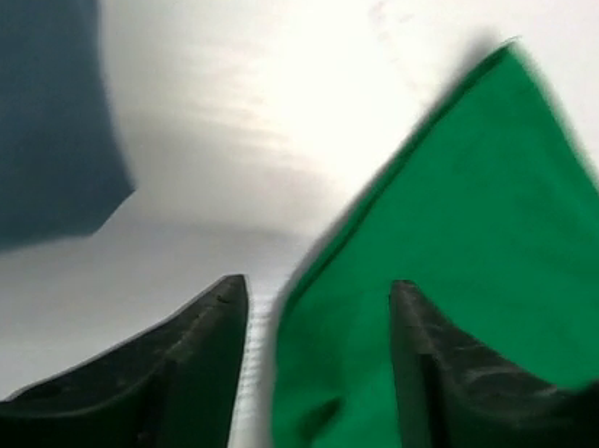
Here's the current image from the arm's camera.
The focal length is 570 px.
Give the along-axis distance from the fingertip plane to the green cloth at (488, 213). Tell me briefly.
Estimated 4.7 centimetres.
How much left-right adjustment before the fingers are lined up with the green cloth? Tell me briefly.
5.7 centimetres right, roughly.
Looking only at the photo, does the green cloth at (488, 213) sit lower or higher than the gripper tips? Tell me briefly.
The green cloth at (488, 213) is higher in the photo.
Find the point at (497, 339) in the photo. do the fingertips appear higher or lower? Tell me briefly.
The fingertips are higher in the photo.
